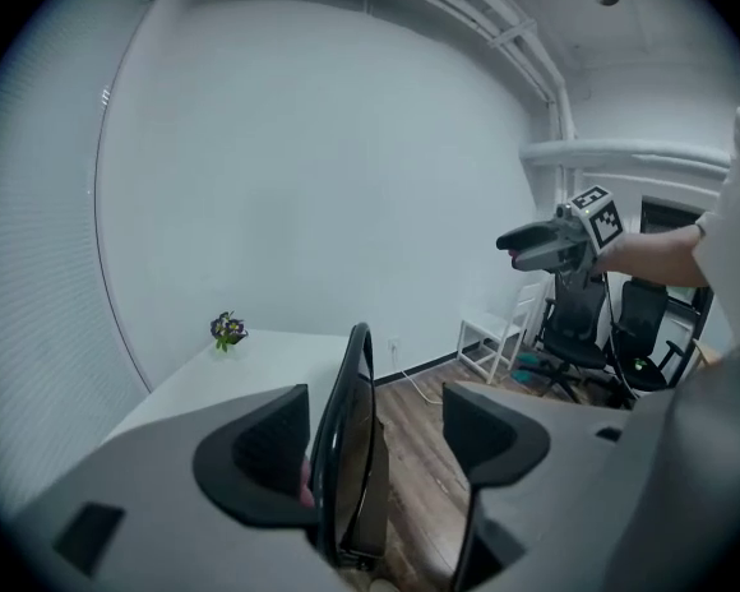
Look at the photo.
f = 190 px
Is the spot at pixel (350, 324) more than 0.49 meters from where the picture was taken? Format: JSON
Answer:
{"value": true}
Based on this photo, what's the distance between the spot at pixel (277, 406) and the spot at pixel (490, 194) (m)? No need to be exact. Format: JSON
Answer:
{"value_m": 1.84}
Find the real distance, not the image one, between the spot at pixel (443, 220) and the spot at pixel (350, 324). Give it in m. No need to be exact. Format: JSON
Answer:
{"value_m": 0.93}
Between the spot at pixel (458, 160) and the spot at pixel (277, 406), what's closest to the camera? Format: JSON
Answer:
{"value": "spot at pixel (277, 406)"}
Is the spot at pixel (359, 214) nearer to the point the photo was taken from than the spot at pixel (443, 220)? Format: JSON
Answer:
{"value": true}
